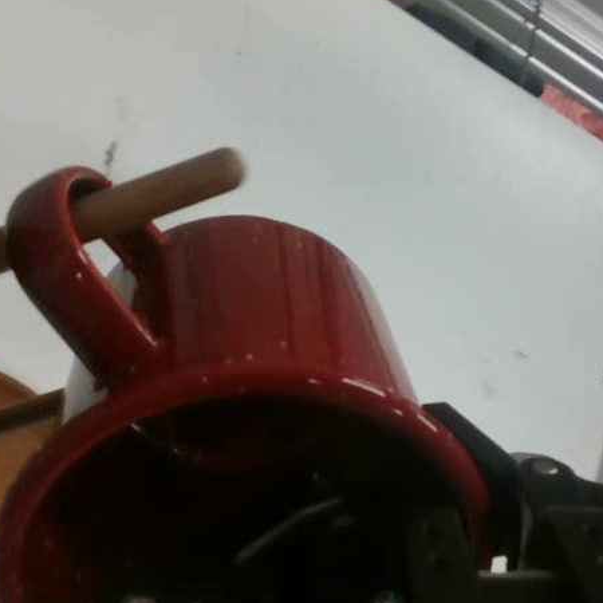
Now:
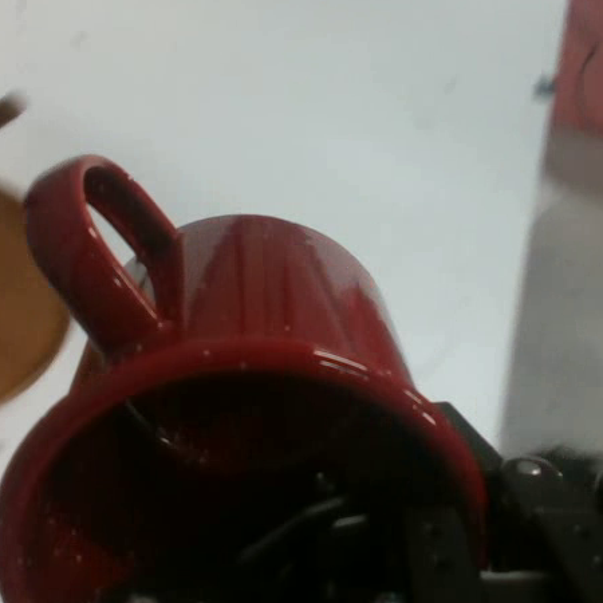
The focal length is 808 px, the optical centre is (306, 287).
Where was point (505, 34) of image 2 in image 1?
[579, 312]
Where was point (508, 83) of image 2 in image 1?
[577, 366]
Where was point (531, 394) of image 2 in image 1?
out of view
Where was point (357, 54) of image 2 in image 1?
[429, 305]
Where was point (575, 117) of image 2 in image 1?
hidden
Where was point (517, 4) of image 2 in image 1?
[594, 283]
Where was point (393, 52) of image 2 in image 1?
[465, 310]
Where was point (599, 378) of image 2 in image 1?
out of view
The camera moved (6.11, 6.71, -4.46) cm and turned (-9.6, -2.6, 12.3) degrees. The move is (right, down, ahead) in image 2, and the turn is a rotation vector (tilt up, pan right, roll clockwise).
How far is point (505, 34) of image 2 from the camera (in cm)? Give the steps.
In image 1: (579, 312)
Lens distortion: small
With the camera's turn undone = (579, 312) rotated by (9.6, 2.6, -12.3) degrees = (609, 111)
Shift in x = 609 - 505 = 104 px
Pixels from centre = 609 - 306 = 303 px
Depth = (focal length · move right - pixels from centre · move ahead) / shift = (808 · 6.11 - 303 · (-4.46)) / 104 = (4936.88 - (-1351.38)) / 104 = 6288.26 / 104 = 60.5 cm
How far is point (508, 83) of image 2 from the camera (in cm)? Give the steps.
In image 1: (577, 366)
Lens distortion: small
With the camera's turn undone = (577, 366) rotated by (9.6, 2.6, -12.3) degrees = (616, 167)
Shift in x = 616 - 508 = 108 px
Pixels from centre = 616 - 306 = 310 px
Depth = (focal length · move right - pixels from centre · move ahead) / shift = (808 · 6.11 - 310 · (-4.46)) / 108 = (4936.88 - (-1382.6)) / 108 = 6319.48 / 108 = 58.5 cm
